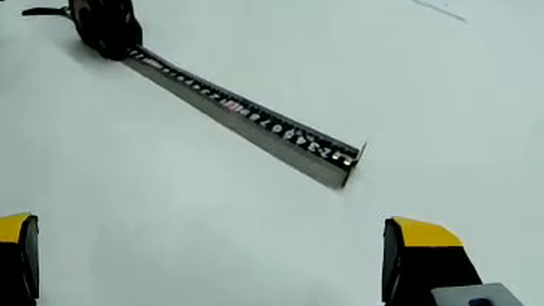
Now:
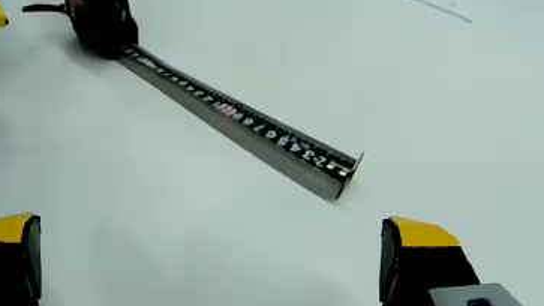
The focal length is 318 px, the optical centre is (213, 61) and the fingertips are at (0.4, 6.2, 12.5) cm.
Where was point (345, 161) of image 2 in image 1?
[349, 151]
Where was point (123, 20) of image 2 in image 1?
[127, 22]
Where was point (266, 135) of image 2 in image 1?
[272, 129]
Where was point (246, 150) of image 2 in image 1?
[252, 144]
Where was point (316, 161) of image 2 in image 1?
[322, 152]
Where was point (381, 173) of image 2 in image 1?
[383, 162]
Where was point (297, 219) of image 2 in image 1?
[304, 208]
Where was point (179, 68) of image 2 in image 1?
[184, 68]
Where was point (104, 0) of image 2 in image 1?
[108, 3]
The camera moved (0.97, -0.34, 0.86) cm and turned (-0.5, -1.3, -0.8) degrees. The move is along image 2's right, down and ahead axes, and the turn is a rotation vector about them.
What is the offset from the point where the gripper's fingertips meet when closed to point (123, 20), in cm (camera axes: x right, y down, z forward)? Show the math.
Match in image 1: (127, 22)
Lens distortion: small
Without the rotation = (127, 22) rotated by (0.5, 1.3, 0.8) degrees = (135, 18)
Disparity in x = 135 − 123 = 12 px
Pixels from centre = 135 − 213 = -78 px
Depth = (focal length × move right − pixels from centre × move ahead) / disparity = (318 × 0.97 − (-78) × 0.86) / 12 = (308.46 − (-67.08)) / 12 = 375.54 / 12 = 31.3 cm
Right of the camera ≈ -9.1 cm
Down from the camera ≈ -4.2 cm
Offset = (right, down, depth) − fingertips = (-9.1, -4.2, 31.3) − (0.4, 6.2, 12.5) = (-9.5, -10.4, 18.8) cm
Is that point where the fingertips would close? no
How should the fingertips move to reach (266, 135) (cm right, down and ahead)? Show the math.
Match in image 1: (272, 129)
Lens distortion: too large to triangulate
Depth ≈ 21.0 cm
Right of the camera ≈ 3.6 cm
Down from the camera ≈ 5.0 cm
Offset = (right, down, depth) − fingertips = (3.6, 5.0, 21.0) − (0.4, 6.2, 12.5) = (3.2, -1.2, 8.5) cm
Is that point where the fingertips would close? no
